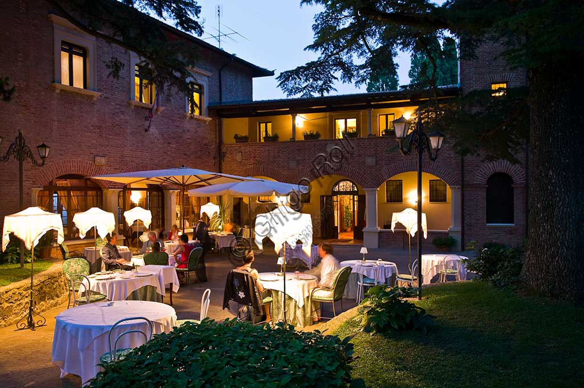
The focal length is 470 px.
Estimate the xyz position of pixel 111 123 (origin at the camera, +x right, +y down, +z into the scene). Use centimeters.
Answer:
(-620, -241, 1625)

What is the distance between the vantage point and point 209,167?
21219 millimetres

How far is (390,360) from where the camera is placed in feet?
16.3

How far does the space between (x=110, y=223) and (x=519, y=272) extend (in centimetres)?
886

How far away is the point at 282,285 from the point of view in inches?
318

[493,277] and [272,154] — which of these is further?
[272,154]

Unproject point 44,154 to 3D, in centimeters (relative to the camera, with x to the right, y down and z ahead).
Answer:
(-655, -104, 1252)

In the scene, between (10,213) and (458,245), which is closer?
(10,213)

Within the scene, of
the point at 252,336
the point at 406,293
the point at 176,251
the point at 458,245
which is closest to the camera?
the point at 252,336

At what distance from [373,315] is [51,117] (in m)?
12.3

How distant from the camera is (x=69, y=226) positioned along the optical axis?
598 inches

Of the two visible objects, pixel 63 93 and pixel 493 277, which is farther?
pixel 63 93

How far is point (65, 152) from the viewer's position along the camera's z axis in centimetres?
1467

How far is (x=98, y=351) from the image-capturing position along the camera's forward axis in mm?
5281

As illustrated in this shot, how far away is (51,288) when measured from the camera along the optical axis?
9.63 meters

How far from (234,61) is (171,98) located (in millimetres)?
4894

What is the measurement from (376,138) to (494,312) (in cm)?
1358

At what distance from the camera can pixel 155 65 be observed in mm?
9156

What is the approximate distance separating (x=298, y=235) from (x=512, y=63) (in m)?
3.70

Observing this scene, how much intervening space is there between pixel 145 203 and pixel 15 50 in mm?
6989

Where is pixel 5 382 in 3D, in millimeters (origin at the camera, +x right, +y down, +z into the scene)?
(-3403, 2246, 5633)

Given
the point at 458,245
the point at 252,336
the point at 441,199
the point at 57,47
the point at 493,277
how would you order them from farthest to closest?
the point at 441,199
the point at 458,245
the point at 57,47
the point at 493,277
the point at 252,336

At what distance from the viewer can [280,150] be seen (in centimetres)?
2056
